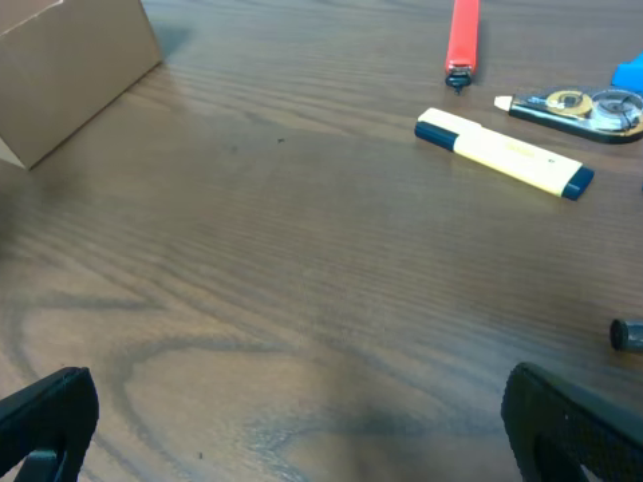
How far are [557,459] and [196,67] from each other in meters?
0.459

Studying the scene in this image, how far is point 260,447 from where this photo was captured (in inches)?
8.00

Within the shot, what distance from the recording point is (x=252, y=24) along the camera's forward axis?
49.3 centimetres

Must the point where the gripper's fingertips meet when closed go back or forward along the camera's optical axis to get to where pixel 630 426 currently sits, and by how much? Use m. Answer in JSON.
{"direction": "back", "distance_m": 0.027}

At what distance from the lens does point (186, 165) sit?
344 mm

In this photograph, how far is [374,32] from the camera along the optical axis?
44.2cm

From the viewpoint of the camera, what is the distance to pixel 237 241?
286 mm

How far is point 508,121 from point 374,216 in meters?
0.134

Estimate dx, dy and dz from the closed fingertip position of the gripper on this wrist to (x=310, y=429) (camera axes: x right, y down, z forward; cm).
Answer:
(0.0, 5.5, 11.2)

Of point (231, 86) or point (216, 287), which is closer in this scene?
point (216, 287)

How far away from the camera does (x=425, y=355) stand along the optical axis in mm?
223

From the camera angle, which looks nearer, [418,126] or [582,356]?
[582,356]

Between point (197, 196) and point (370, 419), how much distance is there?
0.655 ft

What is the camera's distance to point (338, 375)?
222 mm

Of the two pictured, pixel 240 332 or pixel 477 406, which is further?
pixel 240 332

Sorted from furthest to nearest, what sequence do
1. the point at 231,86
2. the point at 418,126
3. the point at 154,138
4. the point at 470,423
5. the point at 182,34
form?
the point at 182,34
the point at 231,86
the point at 154,138
the point at 418,126
the point at 470,423

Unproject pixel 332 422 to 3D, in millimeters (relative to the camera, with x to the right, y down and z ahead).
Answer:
(5, 86, 207)

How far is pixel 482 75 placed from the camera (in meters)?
0.370

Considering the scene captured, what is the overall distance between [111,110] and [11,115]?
94 mm

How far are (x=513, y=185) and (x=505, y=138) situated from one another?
0.033 metres

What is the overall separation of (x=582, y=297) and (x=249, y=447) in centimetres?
18.5

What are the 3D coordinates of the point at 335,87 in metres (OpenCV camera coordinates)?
(0.012, -0.136, 0.387)

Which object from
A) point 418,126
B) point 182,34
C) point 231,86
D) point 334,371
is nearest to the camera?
point 334,371

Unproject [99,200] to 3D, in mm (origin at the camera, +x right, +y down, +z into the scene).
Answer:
(-175, -32, 331)

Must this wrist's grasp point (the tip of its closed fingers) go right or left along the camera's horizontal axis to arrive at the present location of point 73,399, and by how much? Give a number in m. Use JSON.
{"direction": "left", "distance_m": 0.046}

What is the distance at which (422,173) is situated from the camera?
0.306 metres

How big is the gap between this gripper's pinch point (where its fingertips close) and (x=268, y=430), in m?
0.128
